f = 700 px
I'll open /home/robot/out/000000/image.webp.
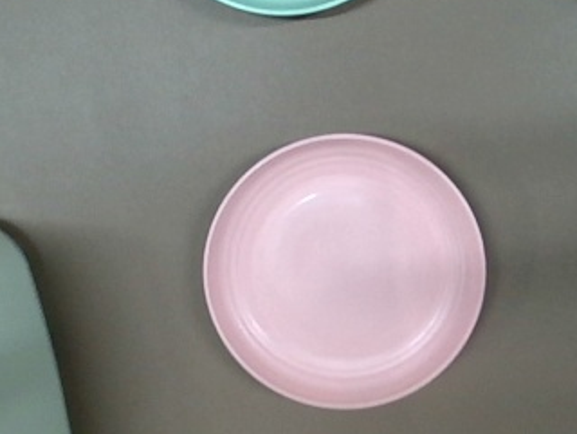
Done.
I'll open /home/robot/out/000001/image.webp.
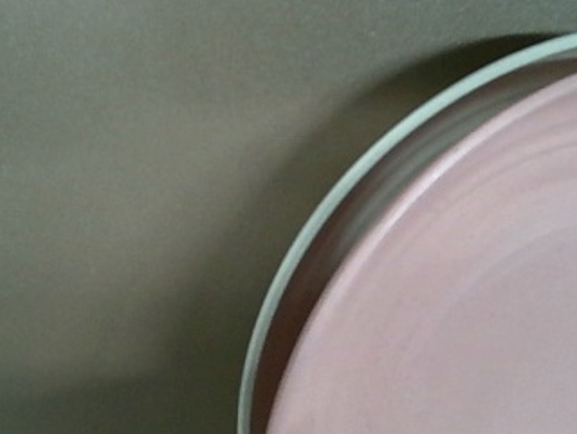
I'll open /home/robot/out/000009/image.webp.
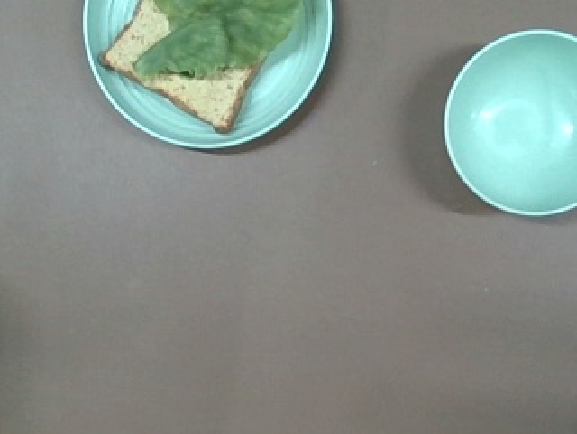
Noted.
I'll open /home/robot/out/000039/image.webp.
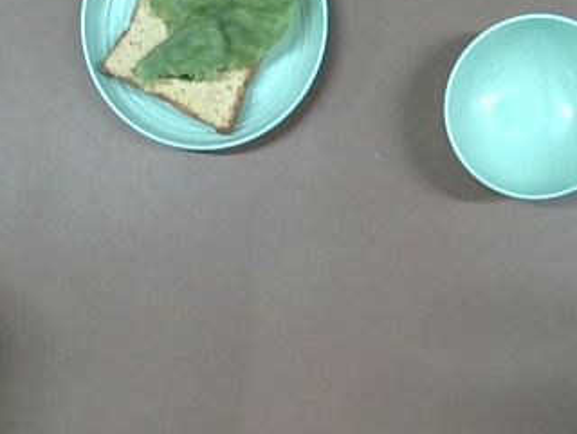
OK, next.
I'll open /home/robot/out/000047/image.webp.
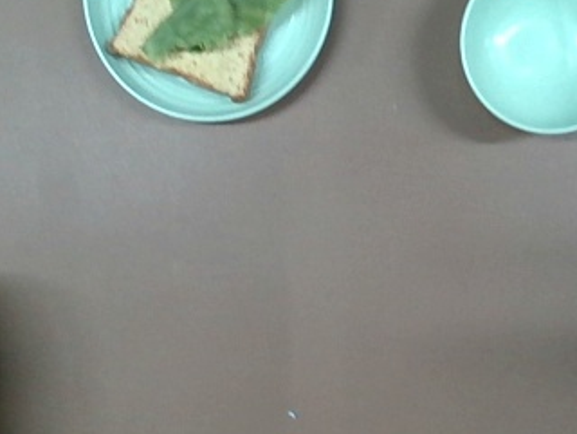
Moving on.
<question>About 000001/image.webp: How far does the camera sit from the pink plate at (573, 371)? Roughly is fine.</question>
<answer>approx. 184 mm</answer>
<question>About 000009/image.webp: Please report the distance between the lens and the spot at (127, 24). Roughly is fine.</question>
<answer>approx. 575 mm</answer>
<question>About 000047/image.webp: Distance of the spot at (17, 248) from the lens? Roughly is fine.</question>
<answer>approx. 610 mm</answer>
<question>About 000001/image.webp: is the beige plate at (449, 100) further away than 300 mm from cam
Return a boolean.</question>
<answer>false</answer>
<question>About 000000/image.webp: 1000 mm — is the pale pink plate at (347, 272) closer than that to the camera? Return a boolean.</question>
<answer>true</answer>
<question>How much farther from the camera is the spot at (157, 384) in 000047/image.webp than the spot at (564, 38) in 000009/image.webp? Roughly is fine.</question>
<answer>88 mm</answer>
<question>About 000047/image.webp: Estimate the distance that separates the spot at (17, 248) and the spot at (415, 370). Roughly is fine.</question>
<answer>approx. 359 mm</answer>
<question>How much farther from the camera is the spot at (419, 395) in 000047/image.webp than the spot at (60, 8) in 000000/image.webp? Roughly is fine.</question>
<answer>86 mm</answer>
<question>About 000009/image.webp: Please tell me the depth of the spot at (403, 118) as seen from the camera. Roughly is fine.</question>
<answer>approx. 574 mm</answer>
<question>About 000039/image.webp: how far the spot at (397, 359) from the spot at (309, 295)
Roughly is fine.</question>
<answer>approx. 91 mm</answer>
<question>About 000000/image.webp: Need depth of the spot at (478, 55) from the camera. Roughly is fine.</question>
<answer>approx. 484 mm</answer>
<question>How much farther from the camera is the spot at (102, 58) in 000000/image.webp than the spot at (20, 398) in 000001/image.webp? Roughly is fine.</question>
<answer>319 mm</answer>
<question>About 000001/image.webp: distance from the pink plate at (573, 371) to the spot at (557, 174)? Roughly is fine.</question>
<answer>approx. 58 mm</answer>
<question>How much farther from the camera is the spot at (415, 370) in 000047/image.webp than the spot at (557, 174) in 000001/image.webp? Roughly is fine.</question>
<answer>423 mm</answer>
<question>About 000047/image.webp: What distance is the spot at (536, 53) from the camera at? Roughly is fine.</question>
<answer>approx. 556 mm</answer>
